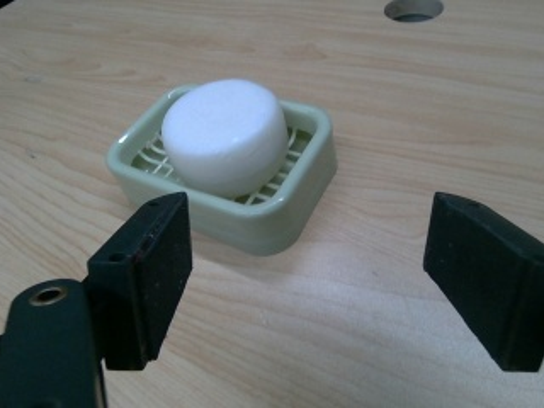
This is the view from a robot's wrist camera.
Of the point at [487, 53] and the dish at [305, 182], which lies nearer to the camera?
the dish at [305, 182]
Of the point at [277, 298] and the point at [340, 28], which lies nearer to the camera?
the point at [277, 298]
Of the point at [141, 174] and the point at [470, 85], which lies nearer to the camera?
the point at [141, 174]
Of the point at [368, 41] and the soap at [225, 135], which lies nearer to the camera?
the soap at [225, 135]
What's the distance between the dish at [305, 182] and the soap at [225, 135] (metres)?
0.046 metres or so.
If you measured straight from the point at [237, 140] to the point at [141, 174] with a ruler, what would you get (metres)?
About 0.060 metres apart.
